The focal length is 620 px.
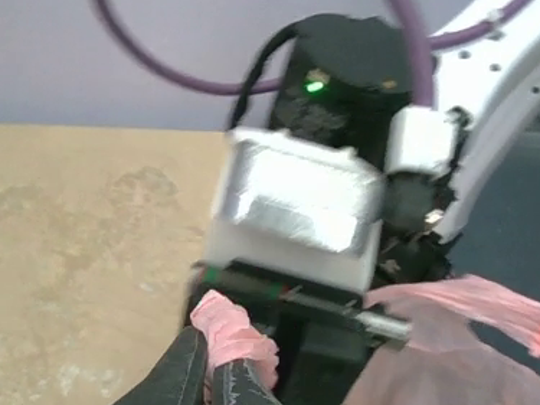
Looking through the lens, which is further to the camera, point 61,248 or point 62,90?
point 62,90

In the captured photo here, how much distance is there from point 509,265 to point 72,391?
0.537 meters

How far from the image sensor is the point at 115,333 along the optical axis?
600 millimetres

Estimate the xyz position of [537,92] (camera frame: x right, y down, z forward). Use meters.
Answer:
(0.203, -0.082, 0.482)

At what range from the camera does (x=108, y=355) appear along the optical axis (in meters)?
0.583

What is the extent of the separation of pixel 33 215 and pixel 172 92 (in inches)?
9.56

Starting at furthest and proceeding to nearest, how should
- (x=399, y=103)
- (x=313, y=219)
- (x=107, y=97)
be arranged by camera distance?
1. (x=107, y=97)
2. (x=399, y=103)
3. (x=313, y=219)

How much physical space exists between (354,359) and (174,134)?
64.7 cm

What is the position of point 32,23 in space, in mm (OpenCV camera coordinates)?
(-269, -201, 700)

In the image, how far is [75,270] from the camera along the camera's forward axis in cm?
64.0

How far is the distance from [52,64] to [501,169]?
62.7 centimetres

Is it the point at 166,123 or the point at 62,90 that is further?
the point at 166,123

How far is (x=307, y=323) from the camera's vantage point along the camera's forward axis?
7.99 inches

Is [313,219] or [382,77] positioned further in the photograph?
[382,77]

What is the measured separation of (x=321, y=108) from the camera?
24.0 centimetres

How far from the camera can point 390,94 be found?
0.233 m

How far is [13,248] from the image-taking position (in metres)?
0.640

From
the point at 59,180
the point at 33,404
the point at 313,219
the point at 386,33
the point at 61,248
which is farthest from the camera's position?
the point at 59,180

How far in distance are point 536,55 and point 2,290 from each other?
0.514 meters

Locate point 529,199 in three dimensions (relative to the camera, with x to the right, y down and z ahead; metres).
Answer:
(0.358, -0.003, 0.871)

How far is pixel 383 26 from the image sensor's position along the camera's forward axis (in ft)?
0.891

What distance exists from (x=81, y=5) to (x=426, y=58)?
1.781ft

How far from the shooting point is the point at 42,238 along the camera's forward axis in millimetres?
657
